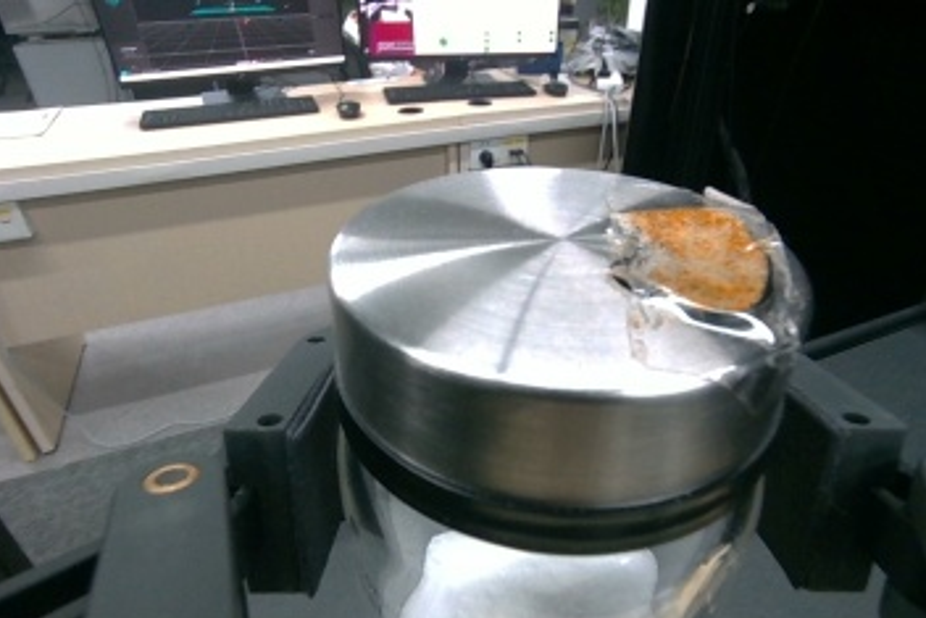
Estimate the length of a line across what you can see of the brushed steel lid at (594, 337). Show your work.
Real span ≈ 5.1 cm
Edge pixels: (338, 337), (795, 337)
Apparent span = 795 - 338 = 457 px
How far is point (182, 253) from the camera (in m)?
1.467
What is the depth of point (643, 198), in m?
0.083
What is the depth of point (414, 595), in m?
0.074
